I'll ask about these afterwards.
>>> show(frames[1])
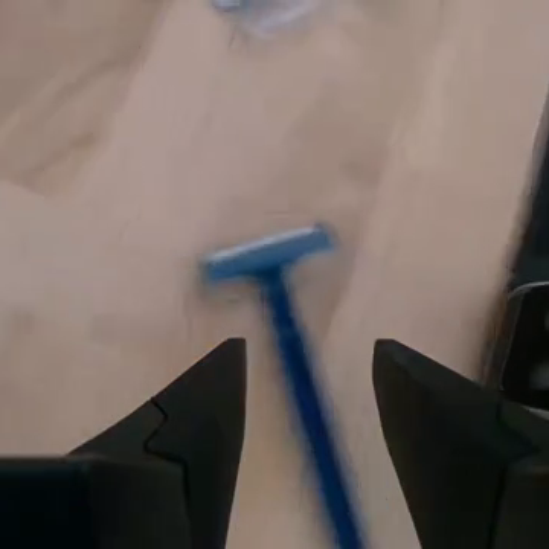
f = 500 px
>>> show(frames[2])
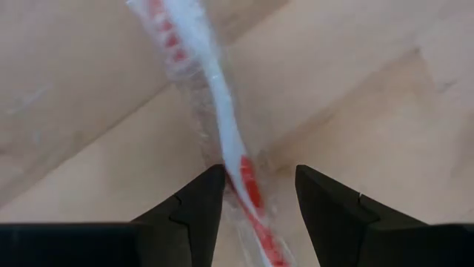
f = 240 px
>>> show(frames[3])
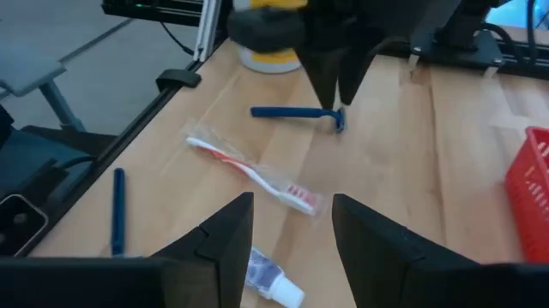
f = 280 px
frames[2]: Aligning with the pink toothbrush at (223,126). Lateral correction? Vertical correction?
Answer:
1.7cm left, 2.3cm up.
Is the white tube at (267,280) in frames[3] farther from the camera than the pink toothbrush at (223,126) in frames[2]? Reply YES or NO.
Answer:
YES.
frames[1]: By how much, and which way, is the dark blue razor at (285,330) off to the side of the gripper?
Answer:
0.5cm left.
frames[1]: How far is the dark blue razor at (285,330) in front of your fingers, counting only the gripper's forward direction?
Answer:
Roughly 4.8cm.
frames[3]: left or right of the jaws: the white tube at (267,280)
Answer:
Left.
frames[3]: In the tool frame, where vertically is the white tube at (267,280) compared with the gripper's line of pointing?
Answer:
9.8cm down.
